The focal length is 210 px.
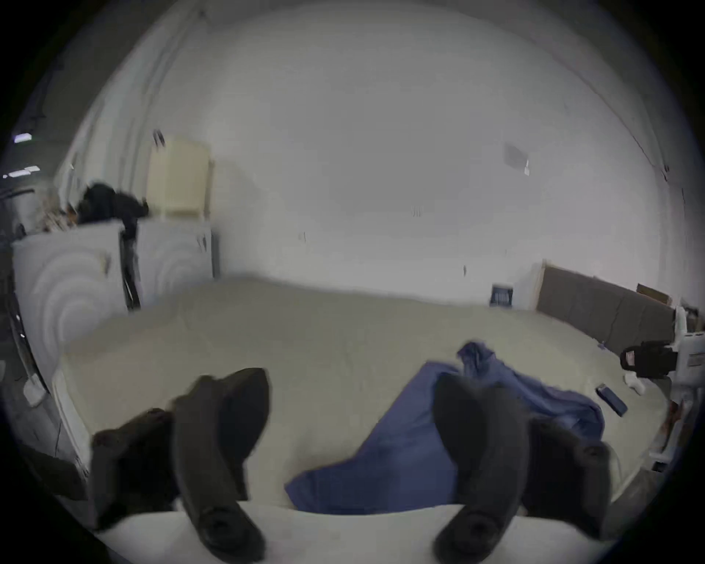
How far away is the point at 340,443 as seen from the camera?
272 mm

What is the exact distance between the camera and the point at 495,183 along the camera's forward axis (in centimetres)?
100.4

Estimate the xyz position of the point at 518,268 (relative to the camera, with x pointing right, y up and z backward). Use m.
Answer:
(1.094, 0.095, -1.098)

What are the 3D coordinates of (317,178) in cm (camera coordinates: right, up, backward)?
(-21.0, 61.1, -111.0)

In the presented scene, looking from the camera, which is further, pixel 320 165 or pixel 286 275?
pixel 286 275

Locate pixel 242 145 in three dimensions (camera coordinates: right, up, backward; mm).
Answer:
(-751, 934, -1089)

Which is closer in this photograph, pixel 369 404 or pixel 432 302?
pixel 369 404

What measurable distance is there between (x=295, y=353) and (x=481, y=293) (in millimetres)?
1166

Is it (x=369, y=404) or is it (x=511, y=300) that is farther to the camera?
(x=511, y=300)

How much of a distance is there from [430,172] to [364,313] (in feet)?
2.88

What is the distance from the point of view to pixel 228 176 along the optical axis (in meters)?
1.15

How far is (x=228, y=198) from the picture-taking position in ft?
3.88

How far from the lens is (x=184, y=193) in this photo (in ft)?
3.04

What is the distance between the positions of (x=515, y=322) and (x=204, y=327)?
4.280 ft

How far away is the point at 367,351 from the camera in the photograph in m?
0.56

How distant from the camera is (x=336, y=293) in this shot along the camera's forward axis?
1101 millimetres

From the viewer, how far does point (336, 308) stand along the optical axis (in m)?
0.88

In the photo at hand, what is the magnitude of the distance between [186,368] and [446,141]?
1.54 metres

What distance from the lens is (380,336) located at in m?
0.66

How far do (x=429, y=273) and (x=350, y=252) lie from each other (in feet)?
1.57

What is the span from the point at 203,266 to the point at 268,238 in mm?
458
